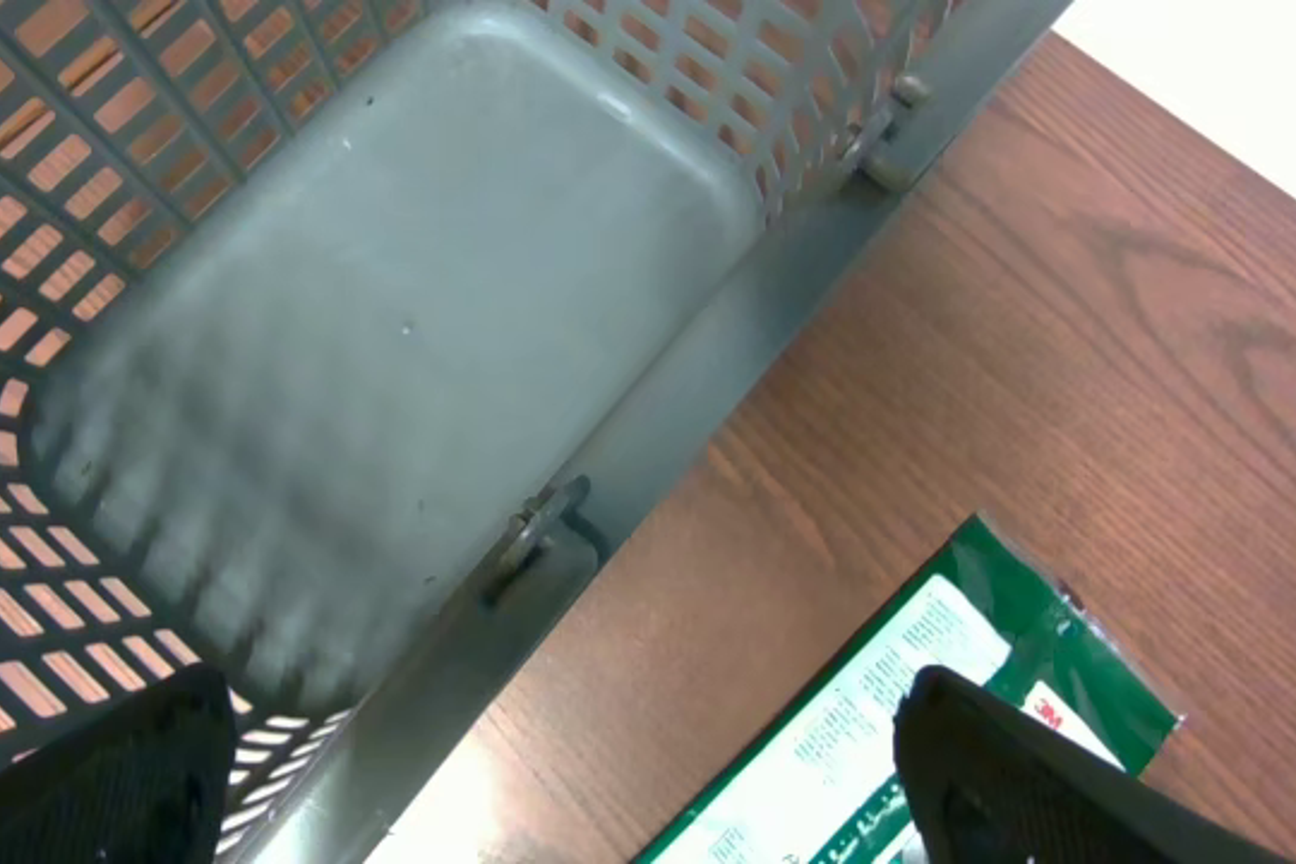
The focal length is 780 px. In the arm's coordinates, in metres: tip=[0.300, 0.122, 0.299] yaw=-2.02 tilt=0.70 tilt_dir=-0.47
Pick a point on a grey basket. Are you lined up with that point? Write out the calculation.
Grey basket: pixel (279, 442)
Spot straight below the gripper: (539, 645)
Gap right in the image ≈ -0.136 m
Gap up in the image ≈ 0.100 m
Image right, in the arm's axes = (cos(yaw), sin(yaw)) = (cos(-2.02), sin(-2.02)) = (-0.434, -0.901)
Image up, in the arm's axes = (-sin(yaw), cos(yaw)) = (0.901, -0.434)
Move = gap right × image right + gap up × image up = -0.136 × (-0.434, -0.901) + 0.100 × (0.901, -0.434) = (0.149, 0.079) m
Goal = tip + move = (0.300, 0.122) + (0.149, 0.079) = (0.449, 0.201) m
Distance to move = √(0.149² + 0.079²) = 0.169 m
Lined up (within 0.02 m)? 0.169 ≥ 0.02, so no
